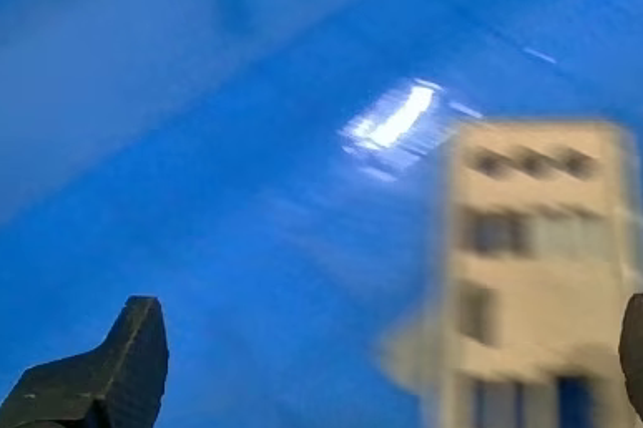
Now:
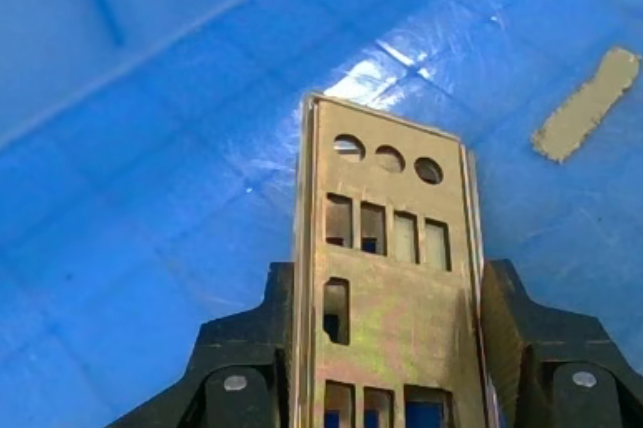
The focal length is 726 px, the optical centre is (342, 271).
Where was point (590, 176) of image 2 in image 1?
out of view
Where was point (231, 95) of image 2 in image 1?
[358, 82]
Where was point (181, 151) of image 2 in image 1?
[312, 137]
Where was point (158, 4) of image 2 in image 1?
out of view
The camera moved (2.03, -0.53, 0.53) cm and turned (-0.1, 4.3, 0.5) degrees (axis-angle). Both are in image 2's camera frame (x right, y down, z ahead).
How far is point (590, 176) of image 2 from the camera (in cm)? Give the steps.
Match in image 1: out of view, so can't triangulate
Estimated depth ≈ 18.7 cm
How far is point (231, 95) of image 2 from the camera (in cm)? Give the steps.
Match in image 1: (358, 82)
Lens distortion: small
Corrected for the turn = (358, 82) rotated by (0.1, -4.3, -0.5) degrees = (302, 81)
Disparity in x = 302 - 231 = 71 px
Pixels from centre = 302 - 342 = -40 px
Depth = (focal length * move right - pixels from centre * move ahead) / disparity = (726 * 2.03 - (-40) * 0.53) / 71 = (1473.78 - (-21.2)) / 71 = 1494.98 / 71 = 21.1 cm
